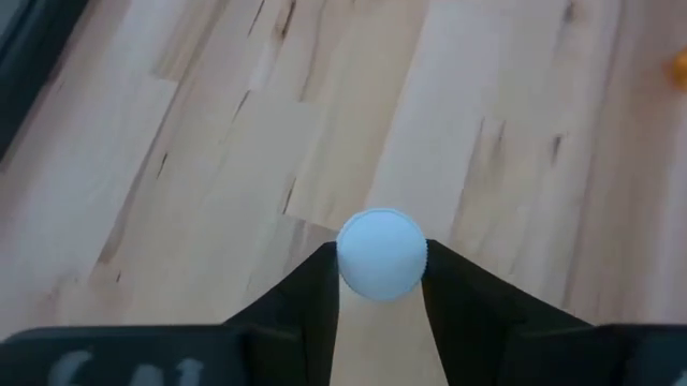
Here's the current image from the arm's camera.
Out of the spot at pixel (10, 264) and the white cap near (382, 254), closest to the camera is the white cap near (382, 254).
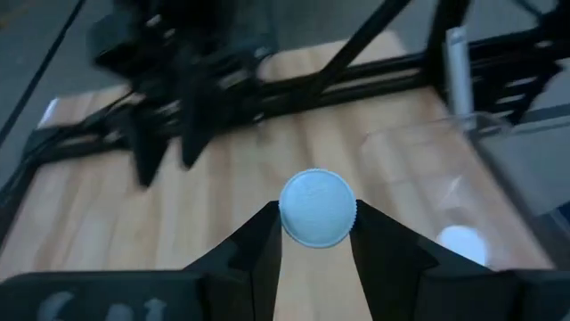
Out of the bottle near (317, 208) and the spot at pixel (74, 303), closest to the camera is the spot at pixel (74, 303).
